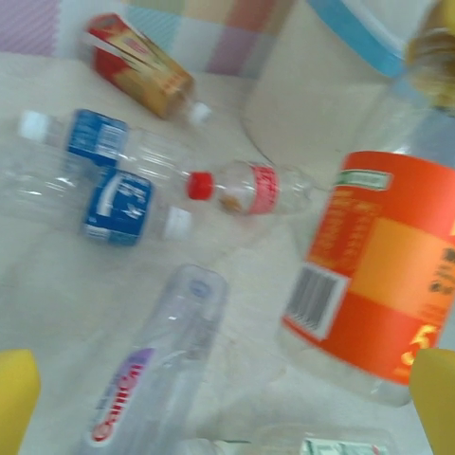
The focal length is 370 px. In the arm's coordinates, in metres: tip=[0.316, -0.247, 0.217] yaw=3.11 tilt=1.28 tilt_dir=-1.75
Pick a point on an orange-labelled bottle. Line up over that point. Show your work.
Orange-labelled bottle: at (388, 275)
Where the gripper would land: below the image
Offset right in the image ≈ 0.057 m
Offset up in the image ≈ 0.038 m
Image right, in the arm's axes = (cos(yaw), sin(yaw)) = (cos(3.11), sin(3.11)) = (-1.000, 0.032)
Image up, in the arm's axes = (-sin(yaw), cos(yaw)) = (-0.032, -1.000)
Move = offset right · image right + offset up · image up = 0.057 · (-1.000, 0.032) + 0.038 · (-0.032, -1.000) = (-0.058, -0.036) m
Goal = tip + move = (0.316, -0.247) + (-0.058, -0.036) = (0.258, -0.283) m
Distance to move = √((-0.058)² + (-0.036)²) = 0.068 m
Lined up to begin with (within 0.02 m)? 0.068 ≥ 0.02, so no
